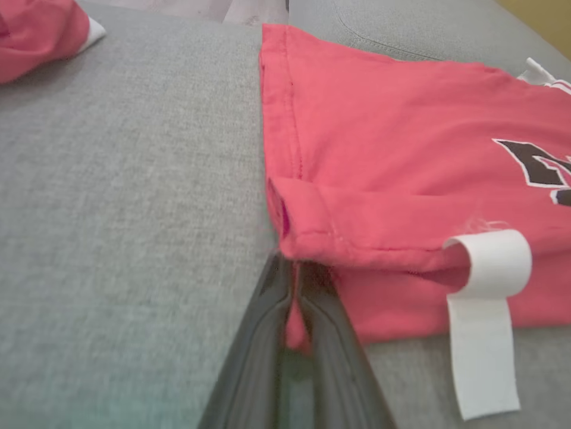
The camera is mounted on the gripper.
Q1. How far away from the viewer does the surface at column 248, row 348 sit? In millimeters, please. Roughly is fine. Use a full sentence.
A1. In this image, the depth of the surface at column 248, row 348 is roughly 63 mm.

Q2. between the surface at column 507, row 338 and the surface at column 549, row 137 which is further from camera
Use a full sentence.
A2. Of the surface at column 507, row 338 and the surface at column 549, row 137, the one farther from the camera is the surface at column 549, row 137.

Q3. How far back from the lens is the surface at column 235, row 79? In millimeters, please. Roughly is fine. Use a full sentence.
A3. The surface at column 235, row 79 has a depth from the camera of 174 mm.

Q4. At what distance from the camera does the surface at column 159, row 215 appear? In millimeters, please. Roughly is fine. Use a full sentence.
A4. The distance from the camera to the surface at column 159, row 215 is 105 mm.

